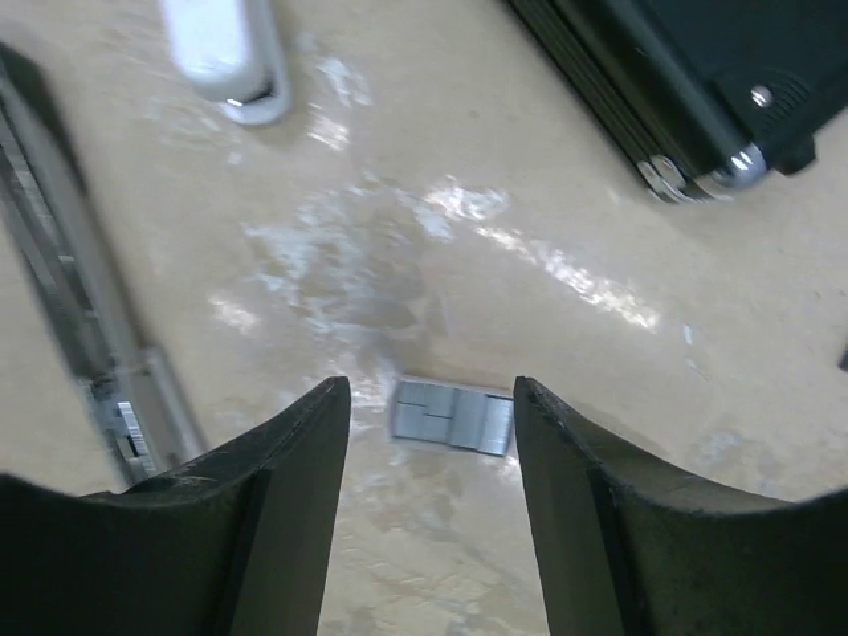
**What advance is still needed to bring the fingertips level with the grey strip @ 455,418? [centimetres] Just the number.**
3.7

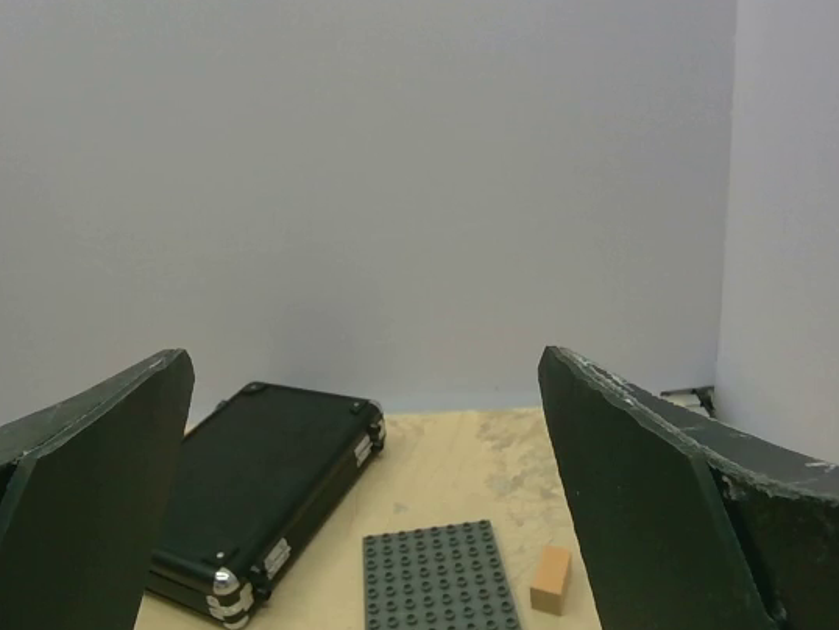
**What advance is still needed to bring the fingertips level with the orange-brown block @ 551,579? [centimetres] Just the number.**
5.6

